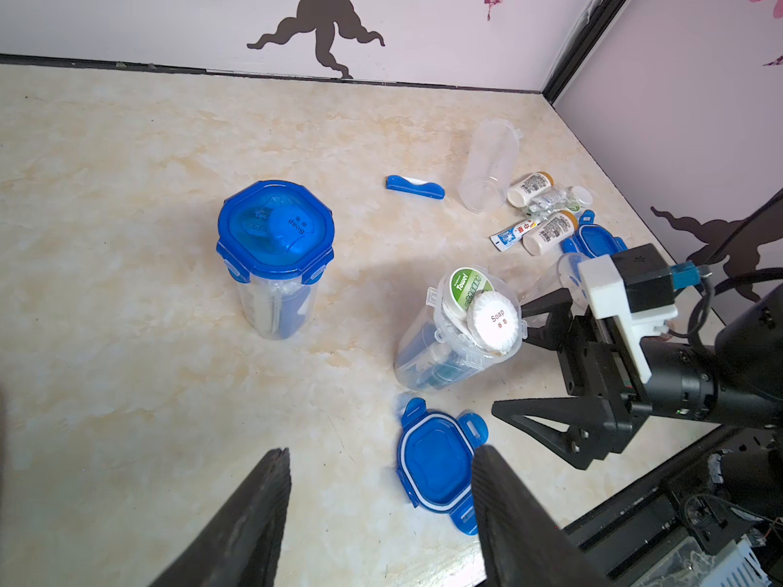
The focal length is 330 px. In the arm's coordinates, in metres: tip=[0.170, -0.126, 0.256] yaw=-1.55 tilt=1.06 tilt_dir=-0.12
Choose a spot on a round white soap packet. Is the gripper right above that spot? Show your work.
Round white soap packet: pixel (493, 319)
Going straight down, the gripper lands at: (313, 494)
Error right in the picture ≈ 0.117 m
Error up in the picture ≈ 0.107 m
Picture right, in the arm's axes = (cos(yaw), sin(yaw)) = (cos(-1.55), sin(-1.55)) = (0.021, -1.000)
Picture up, in the arm's axes = (-sin(yaw), cos(yaw)) = (1.000, 0.021)
Move = error right · picture right + error up · picture up = 0.117 · (0.021, -1.000) + 0.107 · (1.000, 0.021) = (0.109, -0.115) m
Goal = tip + move = (0.170, -0.126) + (0.109, -0.115) = (0.279, -0.241) m
Length of the move = √(0.109² + (-0.115)²) = 0.158 m
Lined up (within 0.02 m)? 0.158 ≥ 0.02, so no
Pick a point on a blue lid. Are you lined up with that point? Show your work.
Blue lid: pixel (274, 221)
Going straight down, the gripper lands at: (313, 494)
Error right in the picture ≈ -0.058 m
Error up in the picture ≈ 0.163 m
Picture right, in the arm's axes = (cos(yaw), sin(yaw)) = (cos(-1.55), sin(-1.55)) = (0.021, -1.000)
Picture up, in the arm's axes = (-sin(yaw), cos(yaw)) = (1.000, 0.021)
Move = error right · picture right + error up · picture up = -0.058 · (0.021, -1.000) + 0.163 · (1.000, 0.021) = (0.162, 0.061) m
Goal = tip + move = (0.170, -0.126) + (0.162, 0.061) = (0.332, -0.065) m
Length of the move = √(0.162² + 0.061²) = 0.173 m
Lined up (within 0.02 m)? 0.173 ≥ 0.02, so no
